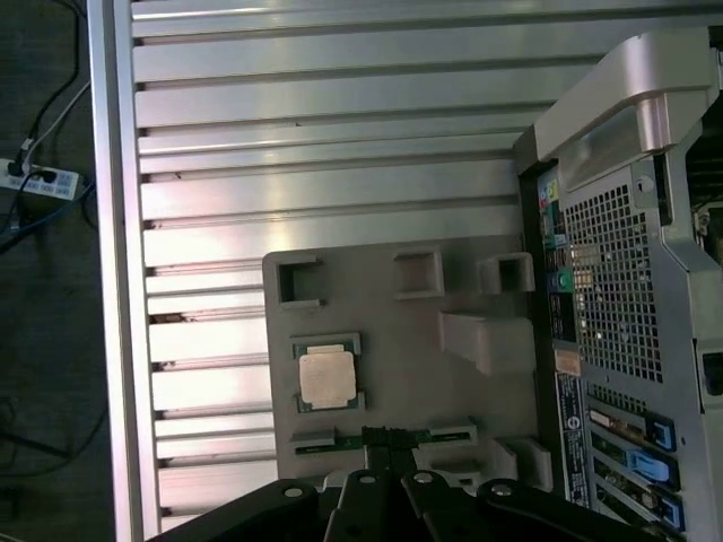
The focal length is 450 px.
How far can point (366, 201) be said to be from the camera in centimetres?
37.8

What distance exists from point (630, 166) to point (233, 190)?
28.9 centimetres

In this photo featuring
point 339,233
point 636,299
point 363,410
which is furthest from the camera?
point 339,233

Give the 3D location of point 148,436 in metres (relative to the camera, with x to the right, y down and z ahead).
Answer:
(-0.176, 0.132, 0.366)

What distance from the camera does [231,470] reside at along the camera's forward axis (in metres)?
0.367

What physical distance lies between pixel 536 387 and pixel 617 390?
0.093 metres

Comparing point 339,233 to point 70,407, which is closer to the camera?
point 339,233

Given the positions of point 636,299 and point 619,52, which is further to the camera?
point 636,299

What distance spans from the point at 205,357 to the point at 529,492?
12.44 inches

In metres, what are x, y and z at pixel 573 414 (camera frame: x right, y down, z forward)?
(0.171, 0.112, 0.357)

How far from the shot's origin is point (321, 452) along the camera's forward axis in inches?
13.48

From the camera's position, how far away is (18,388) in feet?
3.811

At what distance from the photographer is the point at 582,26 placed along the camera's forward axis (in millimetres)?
386

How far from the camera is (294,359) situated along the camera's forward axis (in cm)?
35.6

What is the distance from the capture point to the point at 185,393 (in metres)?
0.369

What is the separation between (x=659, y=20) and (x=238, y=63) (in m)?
0.369

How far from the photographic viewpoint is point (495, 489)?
10.8cm

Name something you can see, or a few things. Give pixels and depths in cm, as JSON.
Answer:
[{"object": "cpu", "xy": [329, 378], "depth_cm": 35.1}, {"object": "tray", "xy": [418, 340], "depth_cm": 36.8}]
